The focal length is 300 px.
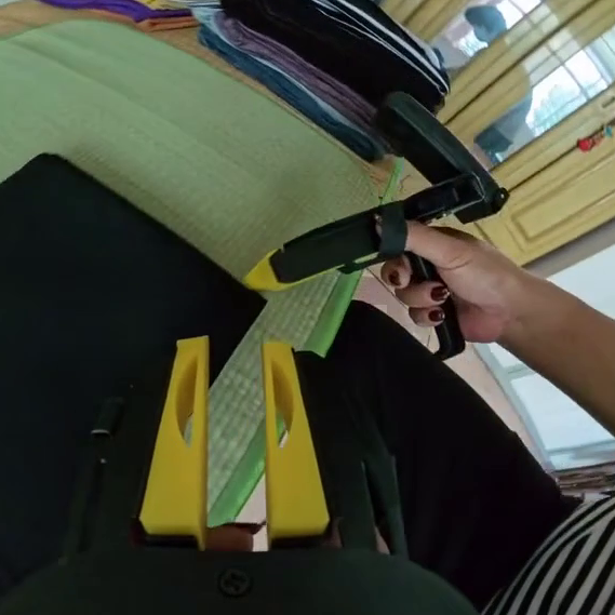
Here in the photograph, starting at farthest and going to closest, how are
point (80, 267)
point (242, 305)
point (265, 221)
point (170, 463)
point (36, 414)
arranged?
1. point (265, 221)
2. point (242, 305)
3. point (80, 267)
4. point (36, 414)
5. point (170, 463)

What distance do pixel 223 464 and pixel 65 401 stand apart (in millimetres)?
129

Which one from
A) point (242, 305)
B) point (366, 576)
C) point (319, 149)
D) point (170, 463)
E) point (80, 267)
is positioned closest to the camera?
point (366, 576)

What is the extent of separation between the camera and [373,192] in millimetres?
512

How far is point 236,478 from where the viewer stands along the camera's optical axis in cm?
21.1

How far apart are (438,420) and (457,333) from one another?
117mm

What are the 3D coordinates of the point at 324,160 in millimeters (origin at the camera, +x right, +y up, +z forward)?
(37, 242, 485)

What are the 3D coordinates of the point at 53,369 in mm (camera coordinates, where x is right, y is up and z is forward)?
(-160, -35, 146)

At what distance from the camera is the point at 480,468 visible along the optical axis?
26.8 centimetres

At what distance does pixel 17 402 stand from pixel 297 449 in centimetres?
18.4

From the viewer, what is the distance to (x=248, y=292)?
24.8 centimetres

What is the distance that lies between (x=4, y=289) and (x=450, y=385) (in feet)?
1.37

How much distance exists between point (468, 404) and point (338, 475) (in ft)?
0.96

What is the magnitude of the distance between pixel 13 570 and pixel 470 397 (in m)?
0.43

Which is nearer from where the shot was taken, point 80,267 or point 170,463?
point 170,463

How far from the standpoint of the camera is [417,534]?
9.67 inches

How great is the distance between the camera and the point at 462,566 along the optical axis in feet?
0.70

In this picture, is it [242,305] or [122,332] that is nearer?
[122,332]

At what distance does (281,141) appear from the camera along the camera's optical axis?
0.45 metres

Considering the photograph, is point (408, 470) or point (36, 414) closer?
point (36, 414)

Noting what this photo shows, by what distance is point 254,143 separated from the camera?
1.336 ft

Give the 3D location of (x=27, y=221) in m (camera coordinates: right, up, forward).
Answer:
(-0.210, 0.079, 0.167)

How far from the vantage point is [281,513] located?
0.06 meters
